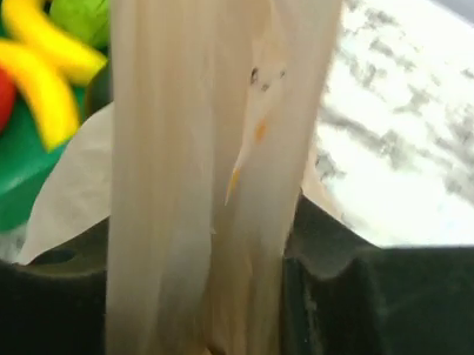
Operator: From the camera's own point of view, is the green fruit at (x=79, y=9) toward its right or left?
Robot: Left.
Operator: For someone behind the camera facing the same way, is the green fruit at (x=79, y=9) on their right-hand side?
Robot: No.
